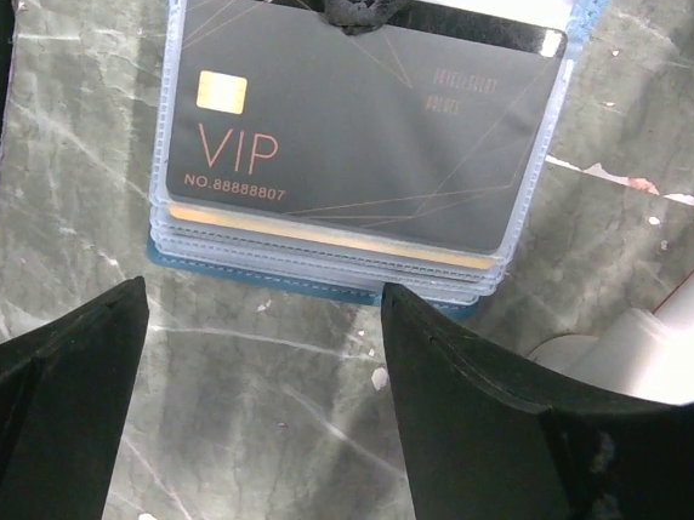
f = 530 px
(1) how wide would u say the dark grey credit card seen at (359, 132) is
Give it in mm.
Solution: Close to 47 mm.
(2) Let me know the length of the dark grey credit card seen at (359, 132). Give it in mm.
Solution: around 85 mm
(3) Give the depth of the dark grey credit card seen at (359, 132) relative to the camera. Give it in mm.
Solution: 126 mm, roughly.
